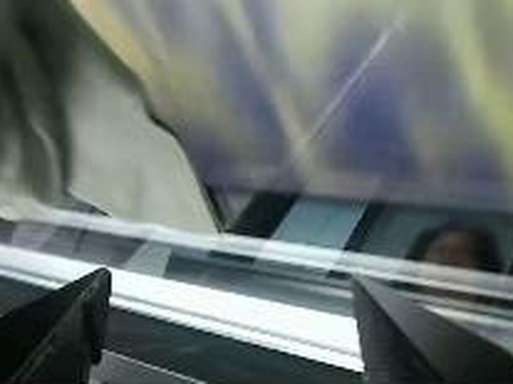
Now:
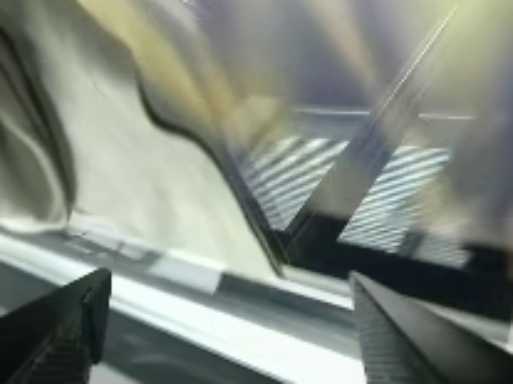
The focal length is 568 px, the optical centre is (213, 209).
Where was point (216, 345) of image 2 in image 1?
[169, 314]
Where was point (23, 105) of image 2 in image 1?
[47, 110]
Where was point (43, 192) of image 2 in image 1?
[49, 178]
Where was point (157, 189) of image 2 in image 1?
[138, 174]
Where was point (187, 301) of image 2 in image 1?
[147, 275]
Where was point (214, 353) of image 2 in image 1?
[167, 319]
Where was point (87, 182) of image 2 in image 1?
[83, 172]
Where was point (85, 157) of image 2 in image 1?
[85, 151]
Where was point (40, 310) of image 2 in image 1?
on the gripper
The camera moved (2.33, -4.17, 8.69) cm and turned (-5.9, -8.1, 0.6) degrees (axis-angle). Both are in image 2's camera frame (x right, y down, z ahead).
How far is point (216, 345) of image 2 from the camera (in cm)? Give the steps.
Match in image 1: (169, 314)
Lens distortion: small
With the camera's turn undone = (169, 314) rotated by (5.9, 8.1, -0.6) degrees = (250, 254)
Shift in y = 254 - 345 = -91 px
Pixels from centre = 254 - 209 = 45 px
Depth = (focal length · move down - pixels from centre · move ahead) / shift = (568 · (-4.17) - 45 · 8.69) / (-91) = (-2368.56 - 391.05) / (-91) = -2759.61 / (-91) = 30.3 cm
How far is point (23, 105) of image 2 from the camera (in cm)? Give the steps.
Match in image 1: (47, 110)
Lens distortion: small
With the camera's turn undone = (47, 110) rotated by (5.9, 8.1, -0.6) degrees = (127, 54)
Shift in x = 127 - 23 = 104 px
Pixels from centre = 127 - 213 = -86 px
Depth = (focal length · move right - pixels from centre · move ahead) / shift = (568 · 2.33 - (-86) · 8.69) / 104 = (1323.44 - (-747.34)) / 104 = 2070.78 / 104 = 19.9 cm
